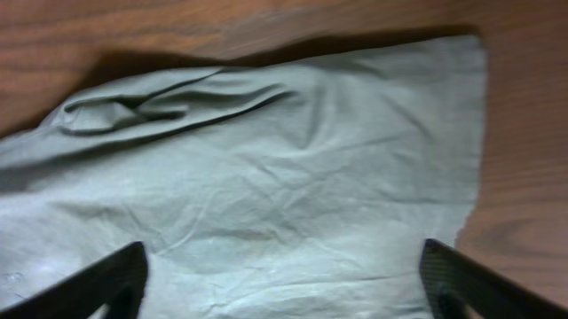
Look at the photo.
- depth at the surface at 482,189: 21.0cm
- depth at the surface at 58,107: 22.3cm
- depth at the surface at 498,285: 6.4cm
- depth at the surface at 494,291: 6.3cm
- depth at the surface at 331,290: 28.0cm
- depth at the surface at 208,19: 18.0cm
